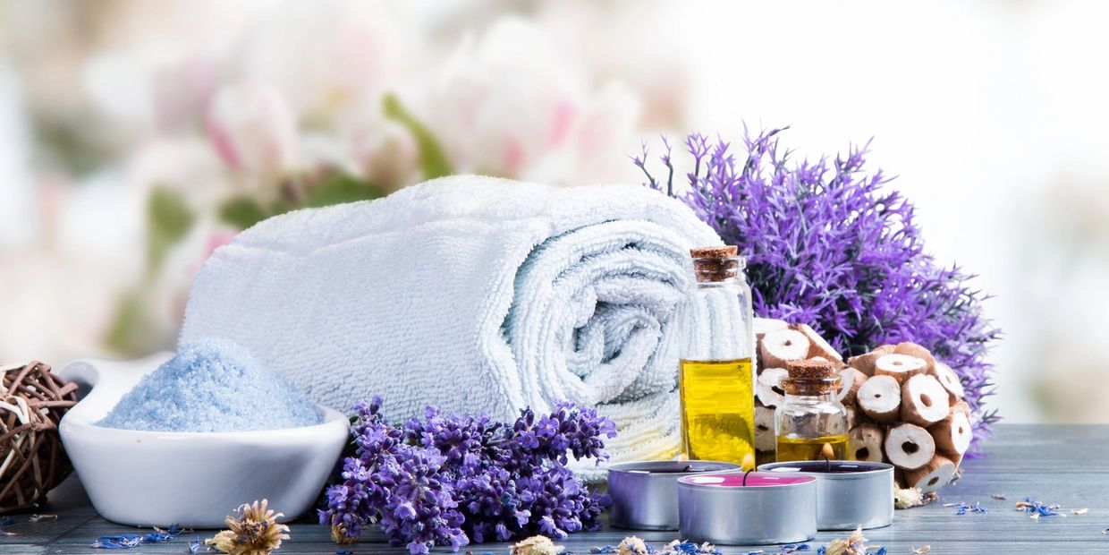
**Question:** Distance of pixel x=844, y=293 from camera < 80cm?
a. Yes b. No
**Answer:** a

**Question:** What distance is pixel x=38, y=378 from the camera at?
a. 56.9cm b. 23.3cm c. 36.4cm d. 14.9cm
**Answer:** a

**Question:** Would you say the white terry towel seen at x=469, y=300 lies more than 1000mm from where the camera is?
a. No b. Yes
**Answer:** a

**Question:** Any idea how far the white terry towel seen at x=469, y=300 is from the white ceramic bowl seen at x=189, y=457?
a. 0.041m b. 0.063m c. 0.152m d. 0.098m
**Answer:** d

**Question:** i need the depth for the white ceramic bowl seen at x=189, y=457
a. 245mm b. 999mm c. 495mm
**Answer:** c

